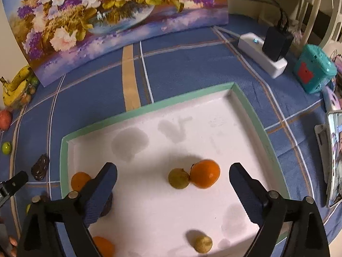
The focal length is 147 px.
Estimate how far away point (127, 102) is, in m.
0.23
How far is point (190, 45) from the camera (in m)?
0.29
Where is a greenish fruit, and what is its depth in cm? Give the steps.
Pixel: (178, 178)
Edges: (167, 178), (189, 178)
Size in the image = 189 - 167 = 22 px
Physical size ≈ 2.5 cm
Depth = focal length · physical size / size in the image = 147 · 2.5 / 22 = 16.7 cm
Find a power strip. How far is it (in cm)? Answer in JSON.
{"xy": [262, 56], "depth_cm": 22.8}
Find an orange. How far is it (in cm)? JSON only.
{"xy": [205, 174], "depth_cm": 14.4}
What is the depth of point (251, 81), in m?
0.23
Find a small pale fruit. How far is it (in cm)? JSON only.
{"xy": [203, 243], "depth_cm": 12.0}
